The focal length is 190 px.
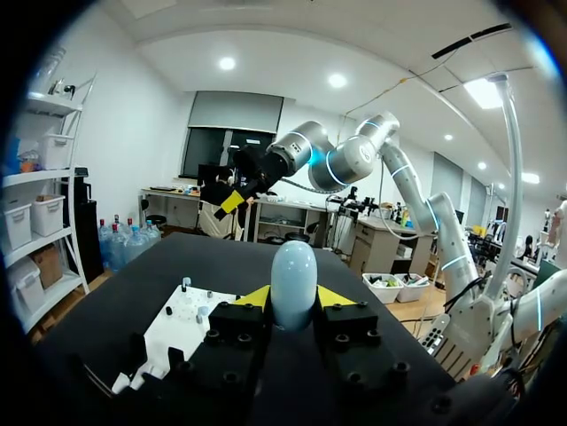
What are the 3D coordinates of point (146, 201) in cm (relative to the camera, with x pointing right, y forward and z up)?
(-182.1, 180.9, 19.7)

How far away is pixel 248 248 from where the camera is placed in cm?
66.6

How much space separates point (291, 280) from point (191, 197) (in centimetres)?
229.2

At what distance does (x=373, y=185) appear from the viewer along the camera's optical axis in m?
2.982

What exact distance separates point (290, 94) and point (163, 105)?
2.033 m

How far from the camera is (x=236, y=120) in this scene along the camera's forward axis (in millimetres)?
2711

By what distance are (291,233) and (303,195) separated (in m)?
0.977

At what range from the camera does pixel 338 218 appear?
8.374ft

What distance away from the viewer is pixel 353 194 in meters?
2.183

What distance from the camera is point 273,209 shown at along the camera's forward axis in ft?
9.274

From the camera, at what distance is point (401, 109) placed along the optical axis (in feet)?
6.796

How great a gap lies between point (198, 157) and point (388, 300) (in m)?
3.357

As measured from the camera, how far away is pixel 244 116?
271.2cm

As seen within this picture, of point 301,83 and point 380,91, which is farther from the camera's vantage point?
point 301,83

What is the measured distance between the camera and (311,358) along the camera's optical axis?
0.225m

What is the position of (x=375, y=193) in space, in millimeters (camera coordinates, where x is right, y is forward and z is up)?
(1444, 3012, 398)

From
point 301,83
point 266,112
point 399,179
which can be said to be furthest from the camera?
point 266,112

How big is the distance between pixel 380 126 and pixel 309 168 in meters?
0.274

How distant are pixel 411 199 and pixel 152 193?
2662mm

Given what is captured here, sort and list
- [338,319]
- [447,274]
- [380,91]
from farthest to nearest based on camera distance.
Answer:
[380,91] → [447,274] → [338,319]

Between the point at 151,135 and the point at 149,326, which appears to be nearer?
the point at 149,326

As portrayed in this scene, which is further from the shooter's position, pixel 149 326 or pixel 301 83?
pixel 301 83

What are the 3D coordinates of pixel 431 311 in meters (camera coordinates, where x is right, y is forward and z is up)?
(1.349, 1.248, -0.918)
